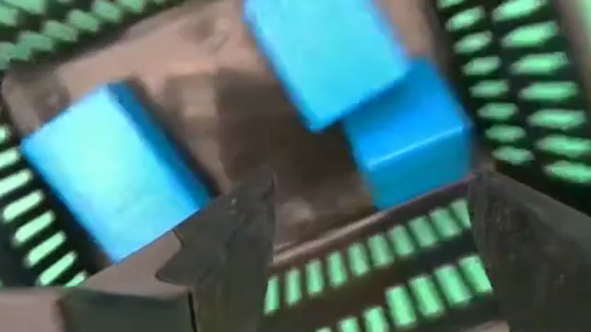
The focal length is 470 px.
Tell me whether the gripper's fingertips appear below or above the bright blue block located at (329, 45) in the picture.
below
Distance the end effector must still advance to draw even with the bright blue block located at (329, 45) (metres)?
0.011 m
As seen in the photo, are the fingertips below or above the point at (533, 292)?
above
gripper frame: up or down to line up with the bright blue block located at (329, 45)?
up
